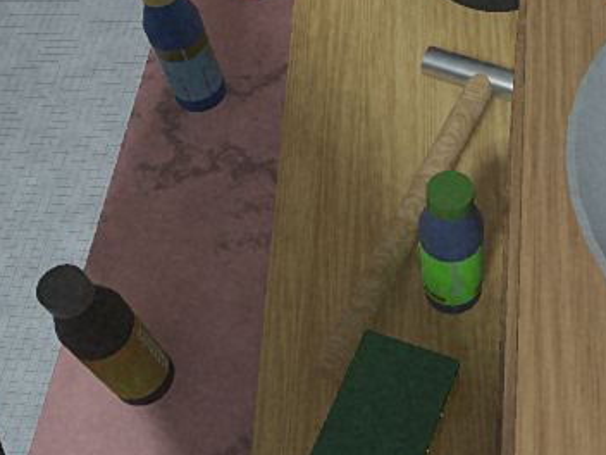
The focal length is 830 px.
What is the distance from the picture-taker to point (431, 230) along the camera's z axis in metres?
0.53

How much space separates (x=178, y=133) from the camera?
2.455 feet

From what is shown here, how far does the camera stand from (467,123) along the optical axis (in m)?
0.67

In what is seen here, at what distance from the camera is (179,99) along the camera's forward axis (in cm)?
75.0

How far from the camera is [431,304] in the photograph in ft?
2.01
